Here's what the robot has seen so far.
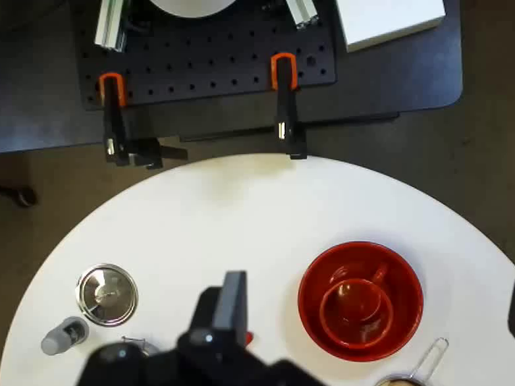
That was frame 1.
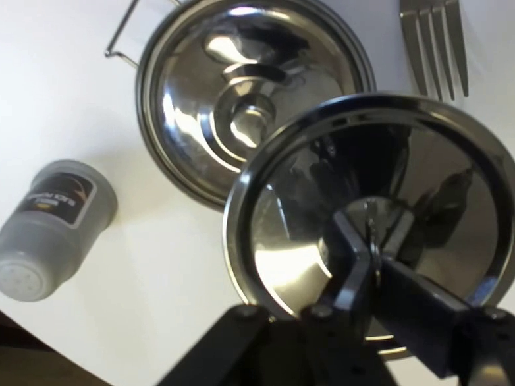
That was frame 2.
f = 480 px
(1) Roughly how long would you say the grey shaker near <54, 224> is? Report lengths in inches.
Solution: 3.0 inches
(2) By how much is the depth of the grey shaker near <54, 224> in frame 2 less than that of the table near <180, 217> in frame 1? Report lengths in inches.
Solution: 19.0 inches
